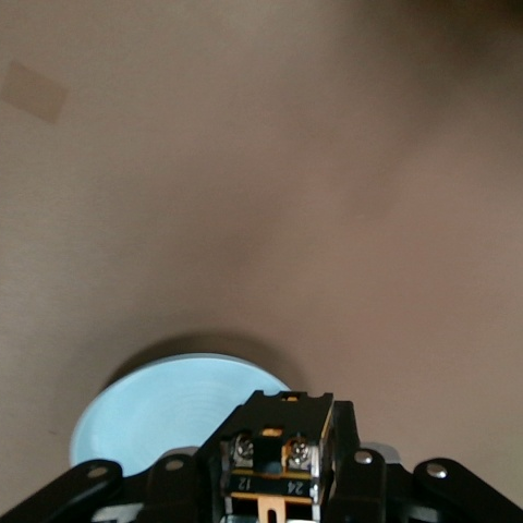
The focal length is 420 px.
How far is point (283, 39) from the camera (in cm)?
26.3
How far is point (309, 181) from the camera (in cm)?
30.3
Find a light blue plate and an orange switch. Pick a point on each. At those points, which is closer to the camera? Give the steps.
Light blue plate: pixel (167, 409), depth ≈ 34.6 cm
Orange switch: pixel (282, 423), depth ≈ 12.3 cm
Comparison: 12.3 < 34.6
Closer to the camera: orange switch
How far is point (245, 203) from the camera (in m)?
0.298
